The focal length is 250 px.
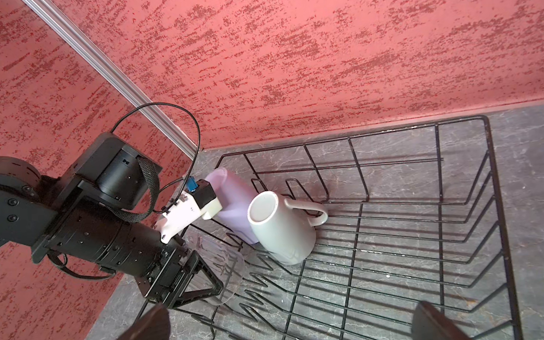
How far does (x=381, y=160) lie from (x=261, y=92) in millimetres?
310

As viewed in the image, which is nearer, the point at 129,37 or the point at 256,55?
the point at 256,55

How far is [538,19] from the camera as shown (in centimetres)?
30.9

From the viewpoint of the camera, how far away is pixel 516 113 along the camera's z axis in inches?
14.56

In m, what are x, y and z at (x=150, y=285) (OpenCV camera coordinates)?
(-0.143, 0.127, 0.300)

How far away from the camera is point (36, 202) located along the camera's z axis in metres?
0.239

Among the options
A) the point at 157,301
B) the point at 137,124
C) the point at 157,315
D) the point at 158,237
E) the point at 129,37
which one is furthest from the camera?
the point at 137,124

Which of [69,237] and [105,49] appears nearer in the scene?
[69,237]

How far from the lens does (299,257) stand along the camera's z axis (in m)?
0.385

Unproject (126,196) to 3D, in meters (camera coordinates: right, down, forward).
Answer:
(-0.159, 0.028, 0.284)

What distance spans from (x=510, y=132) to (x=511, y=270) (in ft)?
0.910

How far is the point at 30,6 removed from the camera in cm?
61.6

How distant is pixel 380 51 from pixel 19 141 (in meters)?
0.780

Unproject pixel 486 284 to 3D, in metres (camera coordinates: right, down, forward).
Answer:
(0.254, 0.127, 0.274)

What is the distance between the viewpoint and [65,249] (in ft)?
0.860

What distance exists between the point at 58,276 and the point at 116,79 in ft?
1.626

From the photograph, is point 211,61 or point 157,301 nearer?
point 157,301

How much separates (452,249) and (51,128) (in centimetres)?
85.8

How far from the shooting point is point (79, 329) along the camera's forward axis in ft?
2.162

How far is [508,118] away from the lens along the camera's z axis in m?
0.371

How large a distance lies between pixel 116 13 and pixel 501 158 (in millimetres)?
780

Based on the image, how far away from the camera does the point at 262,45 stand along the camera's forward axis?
0.496 metres

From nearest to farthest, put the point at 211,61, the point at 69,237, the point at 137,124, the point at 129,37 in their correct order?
the point at 69,237
the point at 211,61
the point at 129,37
the point at 137,124
